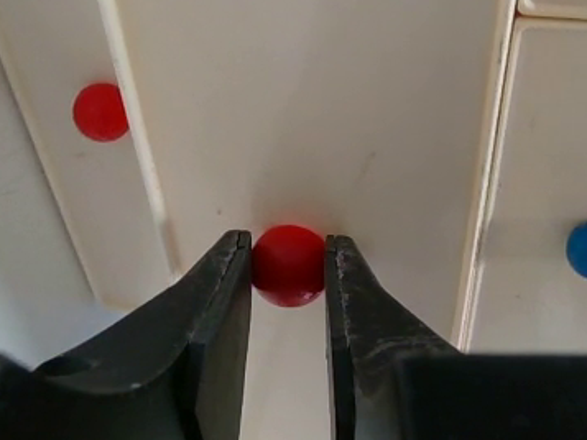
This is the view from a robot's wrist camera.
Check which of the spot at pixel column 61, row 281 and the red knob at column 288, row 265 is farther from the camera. spot at pixel column 61, row 281
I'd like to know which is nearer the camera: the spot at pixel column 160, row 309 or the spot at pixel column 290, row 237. spot at pixel column 160, row 309
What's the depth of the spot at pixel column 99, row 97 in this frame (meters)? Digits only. 0.205
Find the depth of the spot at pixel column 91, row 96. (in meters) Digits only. 0.206
